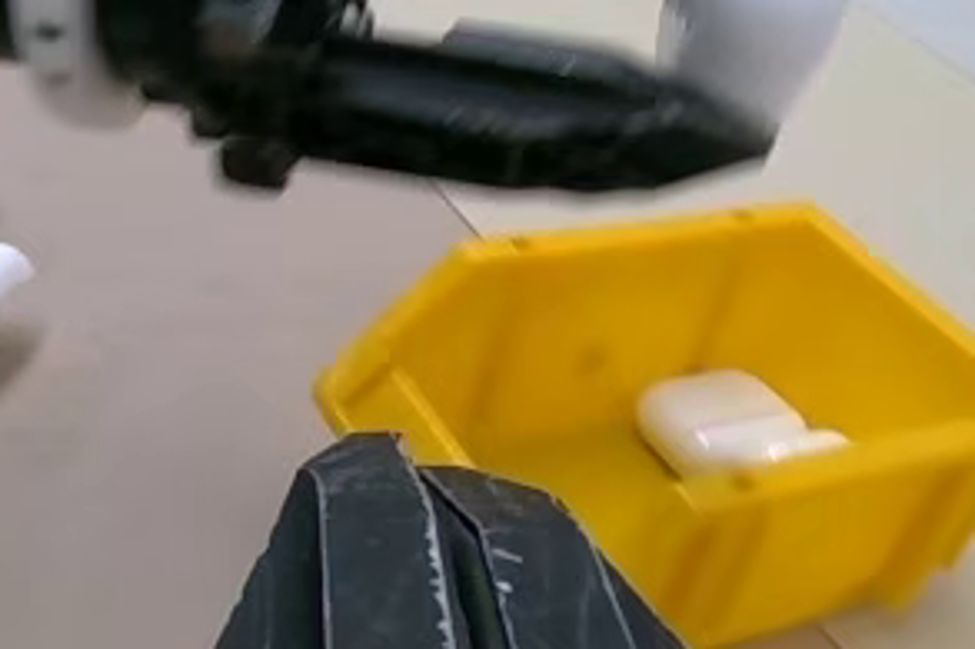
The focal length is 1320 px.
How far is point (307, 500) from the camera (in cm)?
7.9
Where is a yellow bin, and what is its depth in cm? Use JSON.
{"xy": [836, 510], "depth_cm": 31.8}
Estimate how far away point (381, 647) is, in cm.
6.6
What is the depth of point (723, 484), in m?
0.296
